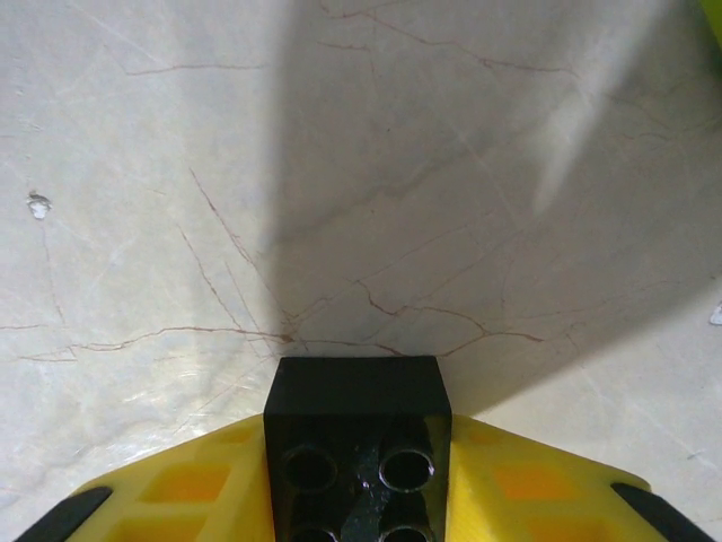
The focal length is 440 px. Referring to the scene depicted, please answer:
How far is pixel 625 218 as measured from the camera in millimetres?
82

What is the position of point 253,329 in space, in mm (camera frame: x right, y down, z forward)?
(-21, 12, 91)

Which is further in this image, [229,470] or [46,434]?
[46,434]

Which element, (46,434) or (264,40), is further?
(46,434)

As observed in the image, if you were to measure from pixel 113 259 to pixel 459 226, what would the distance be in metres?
0.068

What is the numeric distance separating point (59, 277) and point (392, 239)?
0.221 ft

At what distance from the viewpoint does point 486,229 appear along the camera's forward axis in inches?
3.30

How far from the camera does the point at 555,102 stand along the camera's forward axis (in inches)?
3.01

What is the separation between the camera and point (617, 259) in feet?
0.278

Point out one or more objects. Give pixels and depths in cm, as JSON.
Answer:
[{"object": "small black square plastic brick", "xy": [357, 390], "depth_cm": 8.2}, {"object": "pale marbled table", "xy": [339, 169], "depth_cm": 8.1}]

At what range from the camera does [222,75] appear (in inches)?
3.02

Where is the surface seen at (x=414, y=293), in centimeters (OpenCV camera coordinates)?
(1.2, 0.4, 8.8)

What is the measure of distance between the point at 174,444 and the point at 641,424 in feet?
0.342

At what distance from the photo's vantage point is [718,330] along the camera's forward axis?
8.9cm

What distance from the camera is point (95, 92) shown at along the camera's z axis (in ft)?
0.256

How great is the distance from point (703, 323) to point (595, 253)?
0.028m

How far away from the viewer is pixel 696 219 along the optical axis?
3.23 inches
